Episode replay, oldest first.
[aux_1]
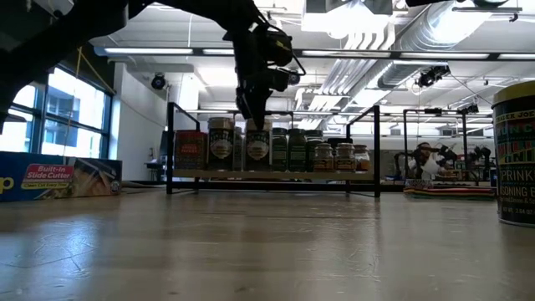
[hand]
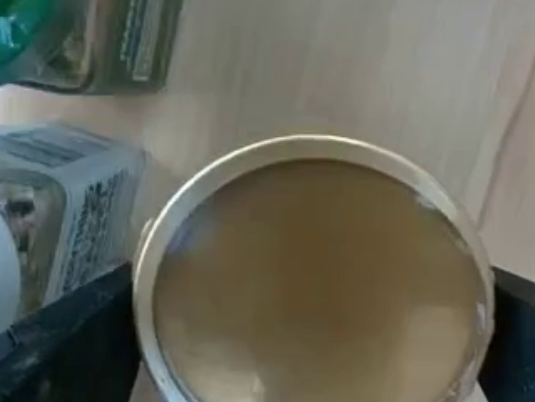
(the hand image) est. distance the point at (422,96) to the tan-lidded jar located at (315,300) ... 11.7 cm
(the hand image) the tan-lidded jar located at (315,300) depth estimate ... 8.8 cm
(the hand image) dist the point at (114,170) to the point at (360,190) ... 9.1 cm
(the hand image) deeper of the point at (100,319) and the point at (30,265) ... The point at (30,265)
